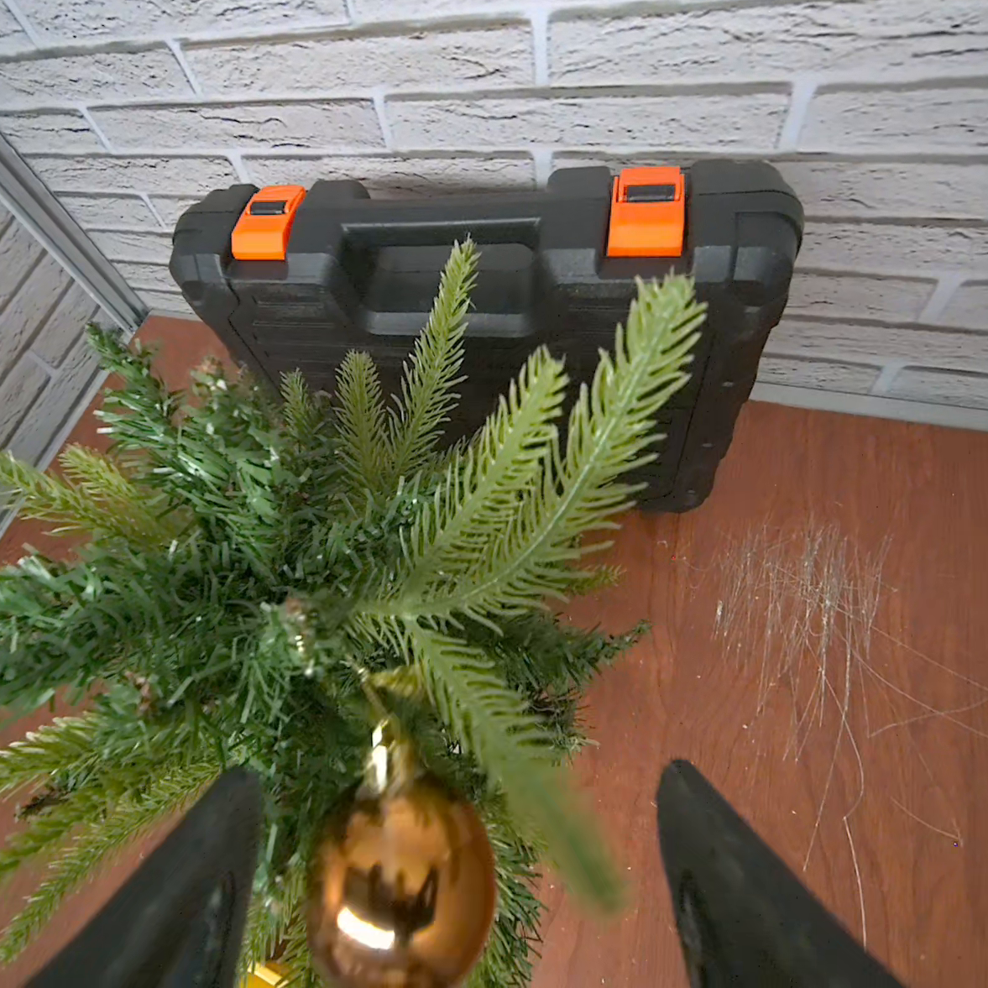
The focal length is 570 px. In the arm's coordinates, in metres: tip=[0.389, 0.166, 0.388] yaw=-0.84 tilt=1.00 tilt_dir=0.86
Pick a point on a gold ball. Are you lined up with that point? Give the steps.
Gold ball: pixel (400, 870)
Where the gripper would land if lowered vertically: (498, 806)
Gap right in the picture: about -0.018 m
Gap up in the picture: about -0.012 m
Picture right, in the arm's axes = (cos(yaw), sin(yaw)) = (cos(-0.84), sin(-0.84)) = (0.667, -0.745)
Picture up, in the arm's axes = (-sin(yaw), cos(yaw)) = (0.745, 0.667)
Move = gap right * picture right + gap up * picture up = -0.018 * (0.667, -0.745) + (-0.012) * (0.745, 0.667) = (-0.021, 0.005) m
Goal = tip + move = (0.389, 0.166) + (-0.021, 0.005) = (0.368, 0.171) m
Distance to move = sqrt((-0.021)^2 + 0.005^2) = 0.022 m
Lined up (within 0.02 m)? 0.022 >= 0.02, so no
